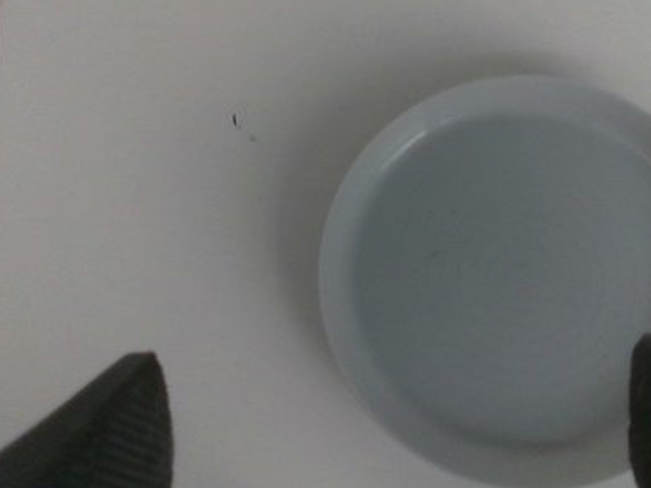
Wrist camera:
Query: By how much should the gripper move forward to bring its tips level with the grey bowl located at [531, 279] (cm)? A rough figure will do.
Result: 20
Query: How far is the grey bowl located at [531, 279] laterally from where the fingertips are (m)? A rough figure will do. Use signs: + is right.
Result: +0.06
